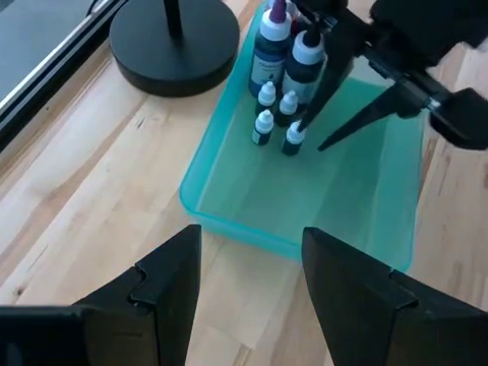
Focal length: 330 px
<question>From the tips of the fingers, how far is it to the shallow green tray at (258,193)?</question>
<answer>Approximately 23 cm.</answer>
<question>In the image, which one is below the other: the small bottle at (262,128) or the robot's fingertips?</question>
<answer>The robot's fingertips.</answer>
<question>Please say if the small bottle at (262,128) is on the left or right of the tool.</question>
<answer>Right.</answer>
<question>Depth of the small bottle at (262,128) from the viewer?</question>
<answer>Approximately 33 cm.</answer>
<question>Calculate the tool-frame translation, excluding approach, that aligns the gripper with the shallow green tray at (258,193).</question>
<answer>2 cm right / 7 cm down.</answer>
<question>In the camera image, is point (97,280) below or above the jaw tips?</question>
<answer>Below.</answer>
